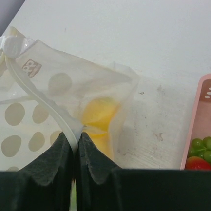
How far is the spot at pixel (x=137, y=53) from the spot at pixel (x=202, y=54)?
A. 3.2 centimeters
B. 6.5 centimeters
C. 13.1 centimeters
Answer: C. 13.1 centimeters
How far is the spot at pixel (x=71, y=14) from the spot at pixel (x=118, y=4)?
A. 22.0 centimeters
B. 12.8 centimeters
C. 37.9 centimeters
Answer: B. 12.8 centimeters
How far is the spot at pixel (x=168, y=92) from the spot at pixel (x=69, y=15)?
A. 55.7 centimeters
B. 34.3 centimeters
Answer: B. 34.3 centimeters
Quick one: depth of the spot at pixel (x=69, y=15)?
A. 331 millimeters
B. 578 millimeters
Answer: B. 578 millimeters
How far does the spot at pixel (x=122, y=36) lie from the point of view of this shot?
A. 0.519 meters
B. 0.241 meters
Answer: A. 0.519 meters
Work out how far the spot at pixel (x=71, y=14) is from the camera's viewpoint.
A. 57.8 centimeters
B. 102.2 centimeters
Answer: A. 57.8 centimeters
